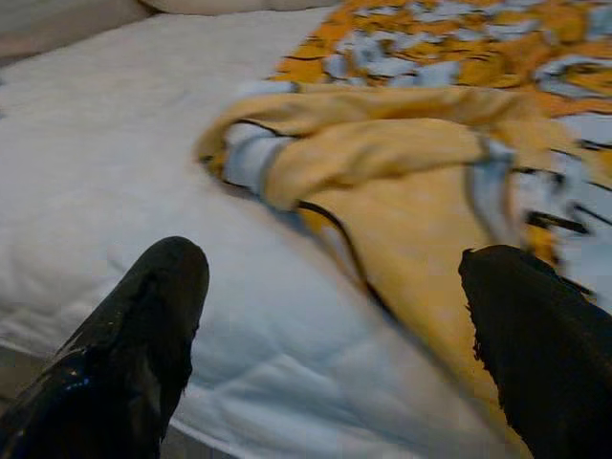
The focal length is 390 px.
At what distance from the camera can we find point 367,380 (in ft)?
0.939

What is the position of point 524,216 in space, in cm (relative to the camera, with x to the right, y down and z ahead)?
(14.8, -0.6, 25.8)

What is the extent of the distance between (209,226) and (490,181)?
25.5 centimetres

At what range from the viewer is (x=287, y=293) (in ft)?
1.054

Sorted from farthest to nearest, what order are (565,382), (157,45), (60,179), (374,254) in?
(157,45) → (60,179) → (374,254) → (565,382)

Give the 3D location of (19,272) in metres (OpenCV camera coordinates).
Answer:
(-0.305, 0.049, 0.418)

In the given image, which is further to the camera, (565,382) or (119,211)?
(119,211)

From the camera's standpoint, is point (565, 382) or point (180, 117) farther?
point (180, 117)

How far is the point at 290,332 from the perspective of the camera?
1.017 feet

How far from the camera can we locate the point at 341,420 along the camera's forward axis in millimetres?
301

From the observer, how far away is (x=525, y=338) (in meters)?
0.075

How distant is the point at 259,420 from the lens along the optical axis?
0.330 m

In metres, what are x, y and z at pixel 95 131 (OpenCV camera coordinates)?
(-0.321, -0.146, 0.598)

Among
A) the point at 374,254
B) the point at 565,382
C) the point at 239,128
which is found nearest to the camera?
the point at 565,382

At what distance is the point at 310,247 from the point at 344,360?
0.099m

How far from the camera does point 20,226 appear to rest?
1.456 feet

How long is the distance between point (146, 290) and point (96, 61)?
1039 millimetres

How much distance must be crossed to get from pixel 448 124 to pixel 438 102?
52mm

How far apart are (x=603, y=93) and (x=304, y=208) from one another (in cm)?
46.2

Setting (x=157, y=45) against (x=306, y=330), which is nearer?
(x=306, y=330)

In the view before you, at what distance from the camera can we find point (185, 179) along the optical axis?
451 millimetres

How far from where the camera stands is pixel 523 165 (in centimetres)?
29.9

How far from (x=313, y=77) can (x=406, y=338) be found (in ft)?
1.508
